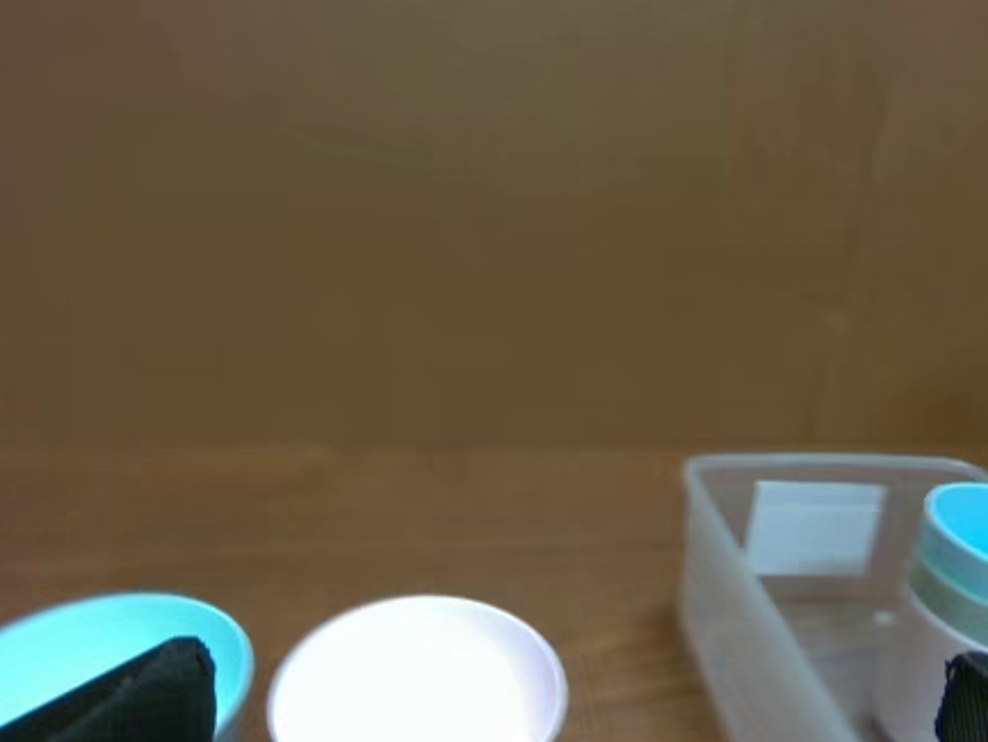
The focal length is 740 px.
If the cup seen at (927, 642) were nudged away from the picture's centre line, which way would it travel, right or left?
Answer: right
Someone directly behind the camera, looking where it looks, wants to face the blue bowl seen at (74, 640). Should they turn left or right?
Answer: left
